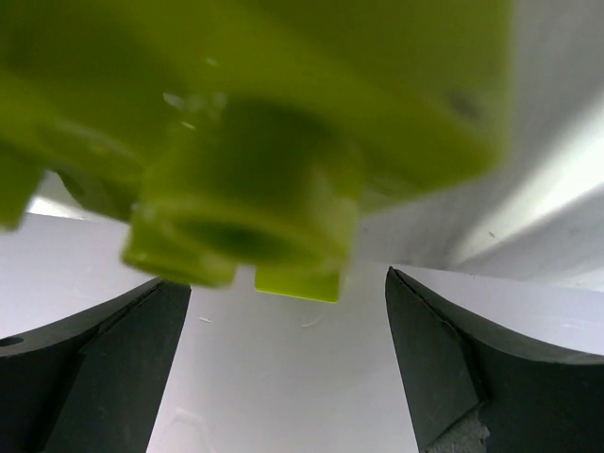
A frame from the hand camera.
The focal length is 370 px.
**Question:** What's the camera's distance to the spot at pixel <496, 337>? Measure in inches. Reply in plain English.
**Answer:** The distance between the lens and the spot at pixel <496, 337> is 3.1 inches.

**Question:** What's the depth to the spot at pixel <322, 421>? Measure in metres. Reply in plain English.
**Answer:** In camera coordinates, the spot at pixel <322, 421> has a depth of 0.144 metres.

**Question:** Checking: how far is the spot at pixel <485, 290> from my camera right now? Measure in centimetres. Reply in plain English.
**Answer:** The depth of the spot at pixel <485, 290> is 14.1 centimetres.

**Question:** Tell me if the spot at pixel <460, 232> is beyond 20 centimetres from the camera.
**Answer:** No.

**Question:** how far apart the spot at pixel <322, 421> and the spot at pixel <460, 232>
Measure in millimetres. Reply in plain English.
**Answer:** The straight-line distance between the spot at pixel <322, 421> and the spot at pixel <460, 232> is 104 millimetres.

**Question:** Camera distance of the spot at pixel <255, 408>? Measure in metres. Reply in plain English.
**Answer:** The camera is separated from the spot at pixel <255, 408> by 0.150 metres.

